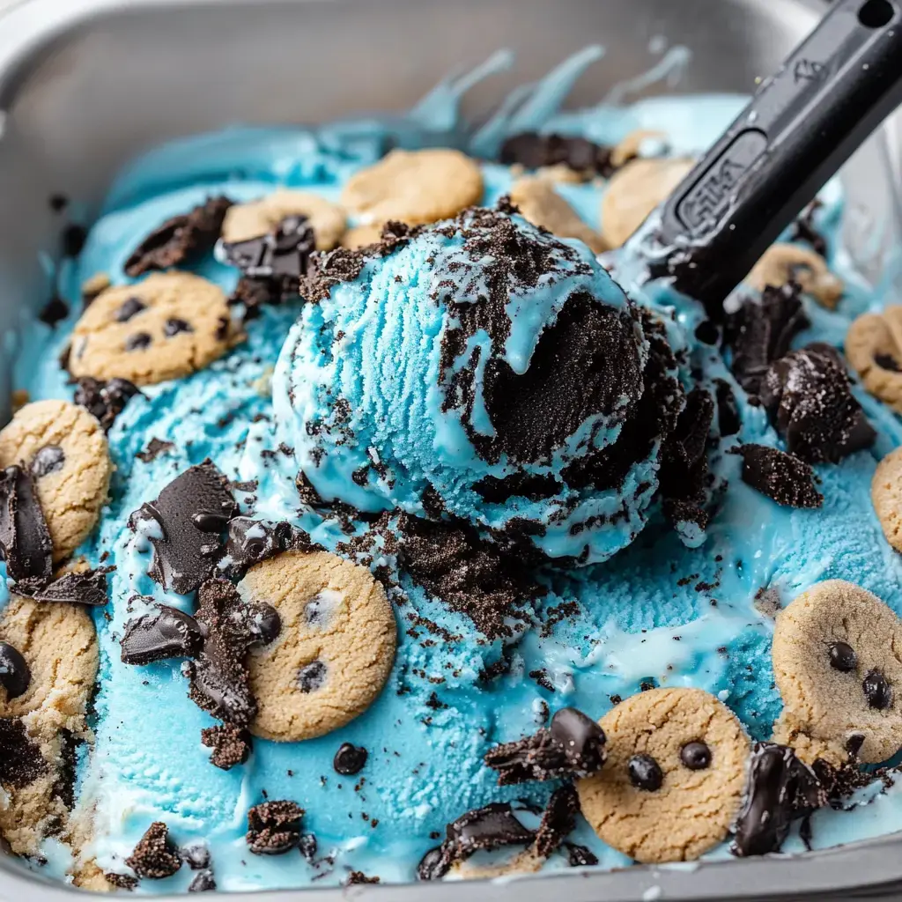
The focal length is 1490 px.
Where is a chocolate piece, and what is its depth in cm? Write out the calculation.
Position in the image: (183, 530)
Edges: (171, 588), (207, 460)
Apparent span = √((207 − 171)² + (588 − 460)²) = 133 px
Real span ≈ 2.5 cm
Distance from the camera = focal length × real span / apparent span = 1490 × 2.5 / 133 = 28.0 cm
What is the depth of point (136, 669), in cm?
27.2
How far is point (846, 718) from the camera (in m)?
0.265
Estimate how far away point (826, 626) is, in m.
0.271
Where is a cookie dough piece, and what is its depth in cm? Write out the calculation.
Position in the image: (317, 645)
Edges: (306, 737), (329, 553)
Apparent span = √((329 − 306)² + (737 − 553)²) = 185 px
Real span ≈ 3.3 cm
Distance from the camera = focal length × real span / apparent span = 1490 × 3.3 / 185 = 26.6 cm
